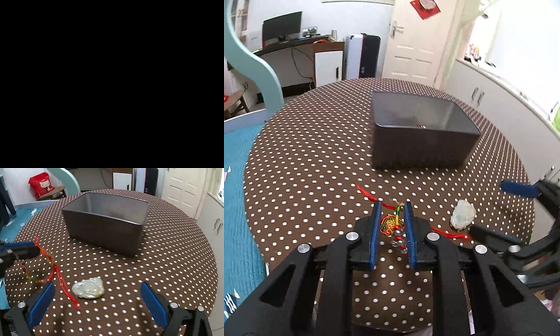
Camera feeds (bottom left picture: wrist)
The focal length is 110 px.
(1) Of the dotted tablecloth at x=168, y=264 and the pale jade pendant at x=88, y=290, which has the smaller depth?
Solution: In the depth comparison of the dotted tablecloth at x=168, y=264 and the pale jade pendant at x=88, y=290, the closer one is the pale jade pendant.
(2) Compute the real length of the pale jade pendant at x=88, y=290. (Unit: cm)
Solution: At full length, the pale jade pendant at x=88, y=290 measures close to 4.2 centimetres.
